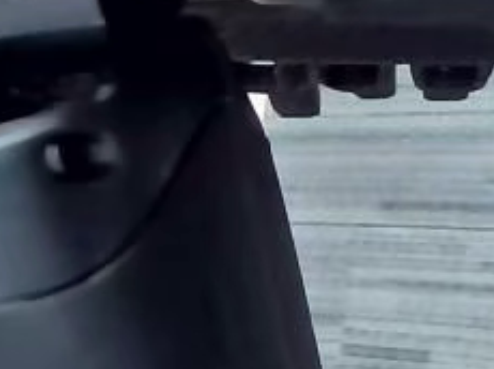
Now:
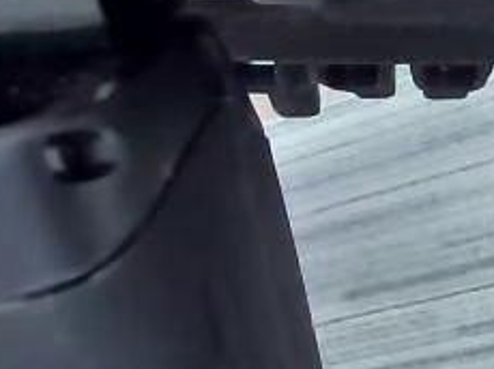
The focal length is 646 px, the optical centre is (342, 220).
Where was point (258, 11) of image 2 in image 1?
on the gripper
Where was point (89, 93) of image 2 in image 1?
on the gripper
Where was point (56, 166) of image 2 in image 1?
on the gripper
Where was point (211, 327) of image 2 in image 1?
on the gripper
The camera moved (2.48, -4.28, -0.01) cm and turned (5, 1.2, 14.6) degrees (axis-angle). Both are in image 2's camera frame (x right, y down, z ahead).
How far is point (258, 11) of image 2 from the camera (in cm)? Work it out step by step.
Same point in image 1: it moves with the camera, so can't triangulate
Depth ≈ 7.9 cm
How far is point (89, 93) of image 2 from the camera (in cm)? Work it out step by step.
Same point in image 1: it moves with the camera, so can't triangulate
Depth ≈ 5.0 cm
